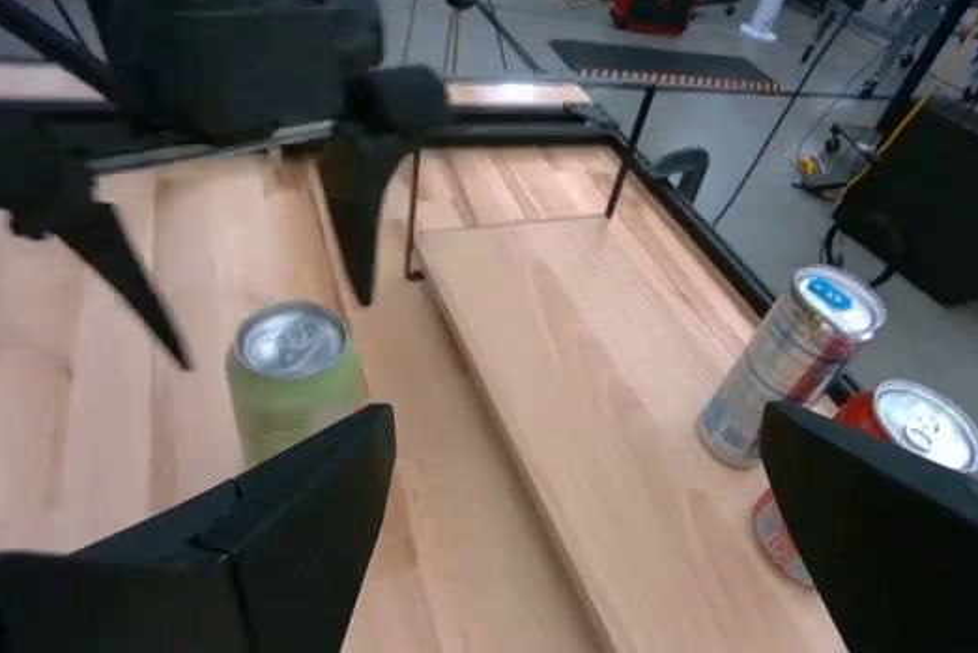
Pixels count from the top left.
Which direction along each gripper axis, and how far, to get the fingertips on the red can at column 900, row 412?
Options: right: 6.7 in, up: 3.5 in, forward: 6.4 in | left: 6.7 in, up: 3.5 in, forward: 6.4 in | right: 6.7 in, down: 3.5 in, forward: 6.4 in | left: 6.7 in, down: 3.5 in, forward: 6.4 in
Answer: right: 6.7 in, down: 3.5 in, forward: 6.4 in
